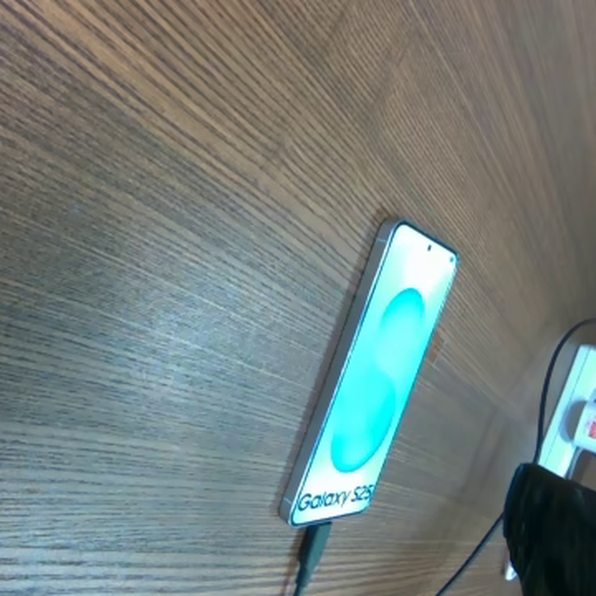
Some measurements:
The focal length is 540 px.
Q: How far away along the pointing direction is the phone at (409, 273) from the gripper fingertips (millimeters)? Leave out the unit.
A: 157
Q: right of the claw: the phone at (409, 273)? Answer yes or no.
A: Yes
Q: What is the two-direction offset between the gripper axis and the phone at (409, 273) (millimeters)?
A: right: 72 / down: 26
